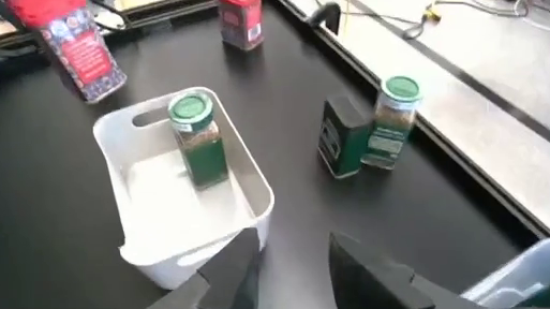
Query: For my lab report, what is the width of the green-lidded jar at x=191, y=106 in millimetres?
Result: 43 millimetres
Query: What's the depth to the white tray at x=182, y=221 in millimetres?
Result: 383 millimetres
